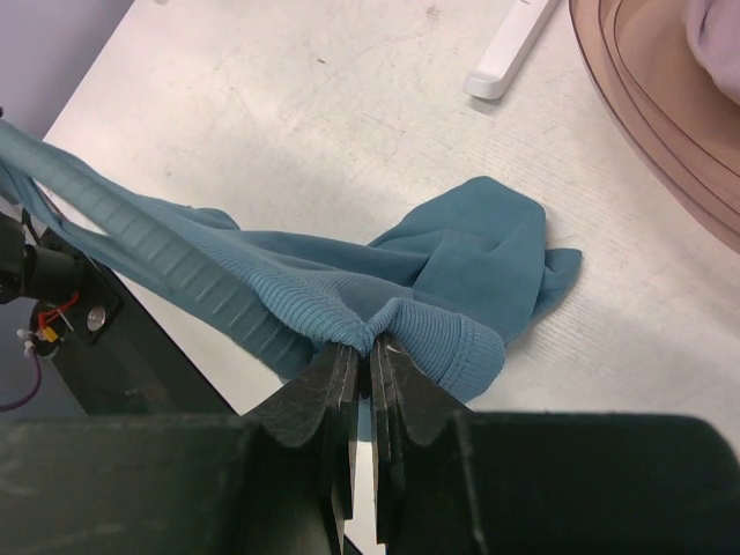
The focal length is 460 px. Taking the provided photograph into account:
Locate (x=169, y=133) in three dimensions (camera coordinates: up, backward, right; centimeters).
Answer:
(18.3, -58.2, -25.5)

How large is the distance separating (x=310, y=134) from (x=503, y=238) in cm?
24.3

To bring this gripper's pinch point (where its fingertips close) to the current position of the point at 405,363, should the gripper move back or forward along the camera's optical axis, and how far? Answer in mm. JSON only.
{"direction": "back", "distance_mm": 42}

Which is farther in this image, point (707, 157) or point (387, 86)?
point (387, 86)

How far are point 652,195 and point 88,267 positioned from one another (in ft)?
2.02

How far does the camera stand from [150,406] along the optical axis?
0.48 meters

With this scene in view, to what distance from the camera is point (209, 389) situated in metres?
0.46

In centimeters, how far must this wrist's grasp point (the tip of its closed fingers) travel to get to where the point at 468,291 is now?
21.8

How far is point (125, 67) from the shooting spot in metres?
0.66

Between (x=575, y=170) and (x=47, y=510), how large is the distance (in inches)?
15.88

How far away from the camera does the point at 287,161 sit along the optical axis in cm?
49.2

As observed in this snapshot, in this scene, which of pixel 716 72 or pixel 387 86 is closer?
pixel 716 72

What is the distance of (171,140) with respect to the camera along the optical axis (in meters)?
0.58

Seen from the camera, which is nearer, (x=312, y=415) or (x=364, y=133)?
(x=312, y=415)

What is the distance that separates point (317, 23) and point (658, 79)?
363 mm

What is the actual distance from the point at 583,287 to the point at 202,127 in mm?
466

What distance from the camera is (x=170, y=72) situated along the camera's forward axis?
611 millimetres

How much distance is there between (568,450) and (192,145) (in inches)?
23.65

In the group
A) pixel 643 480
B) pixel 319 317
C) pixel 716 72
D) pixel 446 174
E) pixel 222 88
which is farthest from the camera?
pixel 222 88

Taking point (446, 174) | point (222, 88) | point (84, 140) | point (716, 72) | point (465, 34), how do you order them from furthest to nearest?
point (84, 140) > point (222, 88) > point (465, 34) > point (446, 174) > point (716, 72)

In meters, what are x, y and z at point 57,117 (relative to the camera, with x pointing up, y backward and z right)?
(0.259, -0.735, -0.507)

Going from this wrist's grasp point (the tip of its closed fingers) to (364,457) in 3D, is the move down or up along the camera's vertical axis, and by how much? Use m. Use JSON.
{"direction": "down", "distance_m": 0.134}

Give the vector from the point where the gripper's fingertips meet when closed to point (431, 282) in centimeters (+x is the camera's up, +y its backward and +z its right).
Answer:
(1.3, -21.3, 5.4)

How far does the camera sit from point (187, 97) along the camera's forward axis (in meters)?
0.58

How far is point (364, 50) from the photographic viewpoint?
48.7 centimetres

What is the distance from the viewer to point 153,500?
0.03 meters

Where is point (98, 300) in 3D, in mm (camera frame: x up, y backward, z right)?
(-29, -549, -327)
